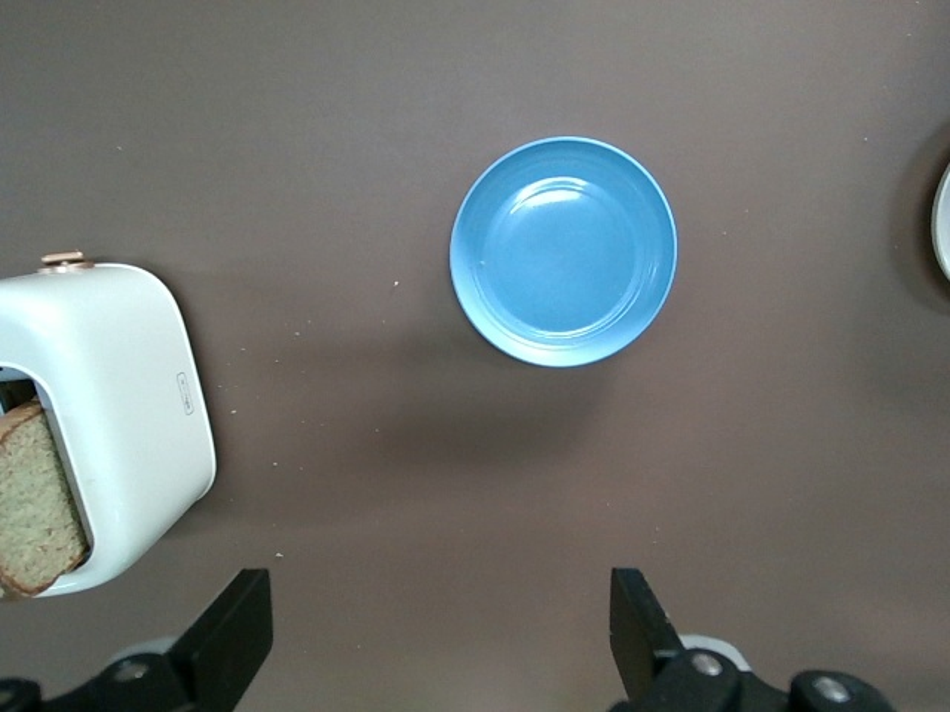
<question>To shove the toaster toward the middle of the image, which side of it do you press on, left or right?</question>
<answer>Left</answer>
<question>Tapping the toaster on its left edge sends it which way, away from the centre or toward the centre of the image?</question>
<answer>Toward the centre</answer>
